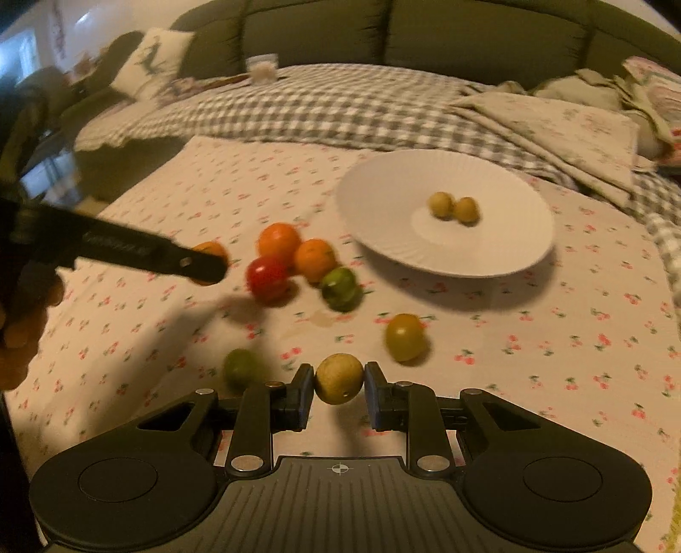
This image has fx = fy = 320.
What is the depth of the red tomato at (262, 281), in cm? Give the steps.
Actual size ≈ 3.5 cm
Edge pixels: (247, 286), (288, 275)
Size in pixels = √((288 - 247)² + (286 - 275)²) = 42 px
Depth = focal length × actual size / size in pixels = 320 × 3.5 / 42 = 26.7 cm
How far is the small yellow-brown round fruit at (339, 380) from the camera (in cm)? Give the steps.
Actual size ≈ 2.2 cm
Edge pixels: (339, 353), (339, 405)
Size in pixels = 405 - 353 = 52 px
Depth = focal length × actual size / size in pixels = 320 × 2.2 / 52 = 13.5 cm
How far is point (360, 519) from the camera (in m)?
0.04
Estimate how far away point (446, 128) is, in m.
0.39
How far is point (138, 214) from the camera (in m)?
0.39
